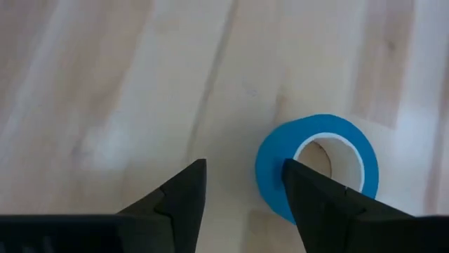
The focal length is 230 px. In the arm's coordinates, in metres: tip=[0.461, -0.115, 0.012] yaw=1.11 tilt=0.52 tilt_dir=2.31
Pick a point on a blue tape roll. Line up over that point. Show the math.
Blue tape roll: at (278, 148)
Going straight down, the gripper lands at: (236, 167)
Offset right in the picture ≈ 0.016 m
Offset up in the picture ≈ 0.010 m
Picture right, in the arm's axes = (cos(yaw), sin(yaw)) = (cos(1.11), sin(1.11)) = (0.445, 0.896)
Picture up, in the arm's axes = (-sin(yaw), cos(yaw)) = (-0.896, 0.445)
Move = offset right × picture right + offset up × picture up = 0.016 × (0.445, 0.896) + 0.010 × (-0.896, 0.445) = (-0.002, 0.019) m
Goal = tip + move = (0.461, -0.115) + (-0.002, 0.019) = (0.459, -0.096) m
Distance to move = √((-0.002)² + 0.019²) = 0.019 m
Lined up before moving (within 0.02 m)? 0.019 < 0.02, so yes
